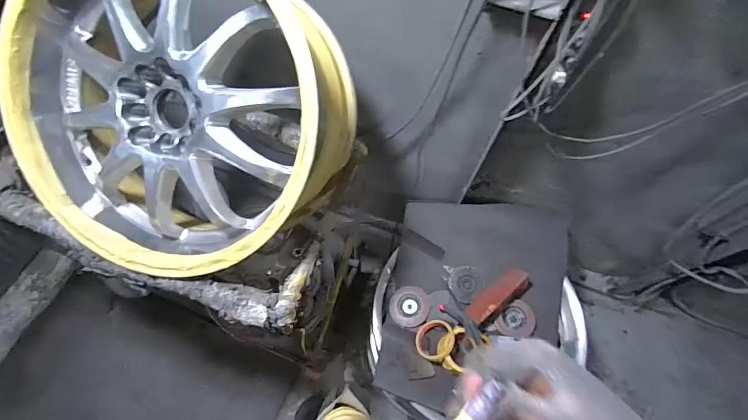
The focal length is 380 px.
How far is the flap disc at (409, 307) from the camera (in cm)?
88.9
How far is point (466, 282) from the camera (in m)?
0.91
